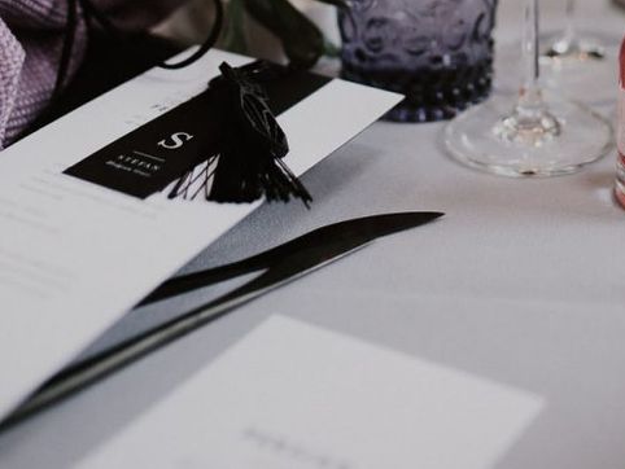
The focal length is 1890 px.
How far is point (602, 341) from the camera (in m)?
0.588
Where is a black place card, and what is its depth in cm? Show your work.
Pixel: (178, 140)
Endpoints: (66, 174), (320, 75)
Span in the image = sqrt((320 - 66)**2 + (174 - 75)**2) = 273 px
Real span ~ 9.4 cm
Depth = focal length * real span / span in the image = 1890 * 9.4 / 273 = 65.1 cm
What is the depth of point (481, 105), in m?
0.760
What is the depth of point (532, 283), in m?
0.620
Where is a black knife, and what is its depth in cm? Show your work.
Pixel: (262, 258)
Endpoints: (138, 305), (392, 214)
Span in the image = sqrt((392 - 138)**2 + (305 - 214)**2) = 270 px
Real span ~ 8.9 cm
Depth = focal length * real span / span in the image = 1890 * 8.9 / 270 = 62.3 cm
